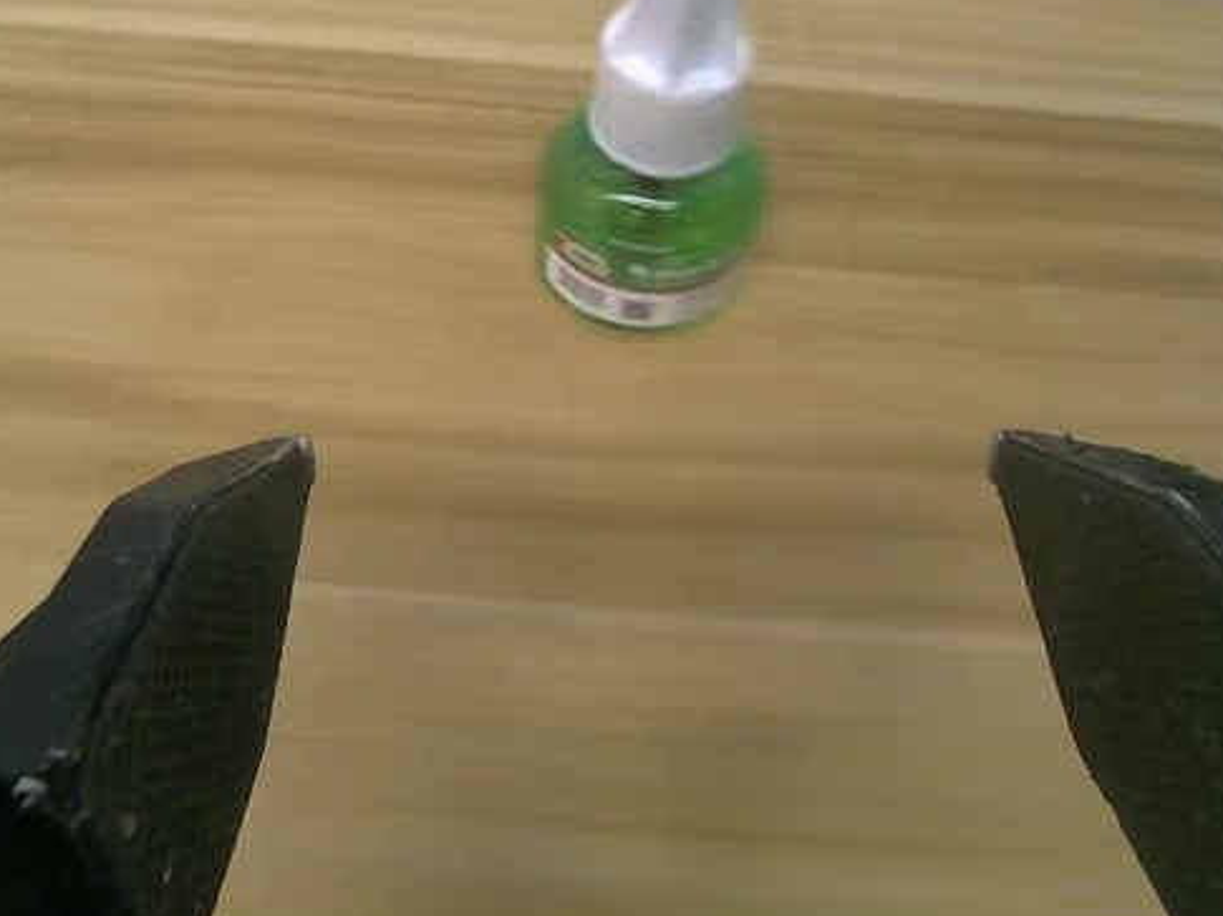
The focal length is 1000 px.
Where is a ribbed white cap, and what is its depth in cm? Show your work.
Position in the image: (672, 66)
Endpoints: (602, 31), (750, 48)
Apparent span = sqrt((750 - 602)**2 + (48 - 31)**2) = 149 px
True span ~ 2.4 cm
Distance = focal length * true span / apparent span = 1000 * 2.4 / 149 = 16.1 cm
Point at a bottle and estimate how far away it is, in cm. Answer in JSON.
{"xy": [651, 175], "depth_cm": 17.1}
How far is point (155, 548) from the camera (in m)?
0.069
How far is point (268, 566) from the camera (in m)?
0.087
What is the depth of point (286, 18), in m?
0.234
